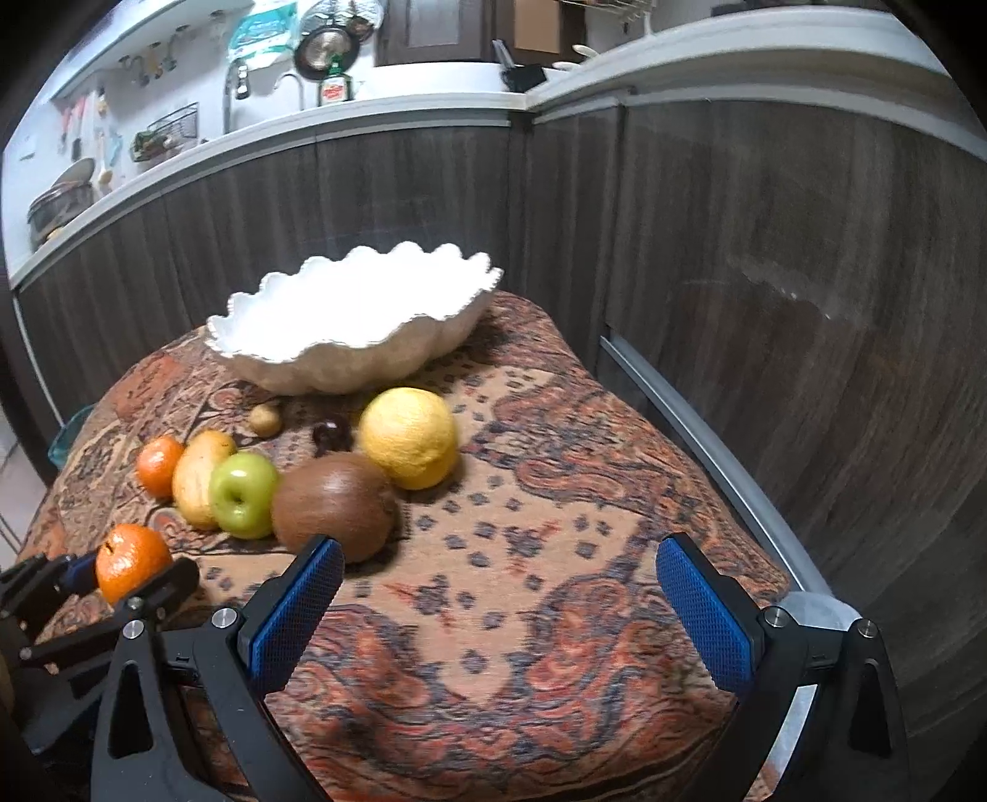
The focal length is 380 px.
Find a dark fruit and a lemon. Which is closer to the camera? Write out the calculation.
Dark fruit: at (330, 435), depth: about 22.9 cm
Lemon: at (406, 432), depth: about 18.5 cm
Compare the depths: 18.5 < 22.9
Closer to the camera: lemon
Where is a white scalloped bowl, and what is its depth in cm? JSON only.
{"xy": [351, 324], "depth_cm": 39.0}
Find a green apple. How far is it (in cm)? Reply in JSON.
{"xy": [245, 480], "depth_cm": 16.4}
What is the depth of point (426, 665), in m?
0.134
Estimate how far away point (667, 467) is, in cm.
22.5
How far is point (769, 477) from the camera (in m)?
0.256
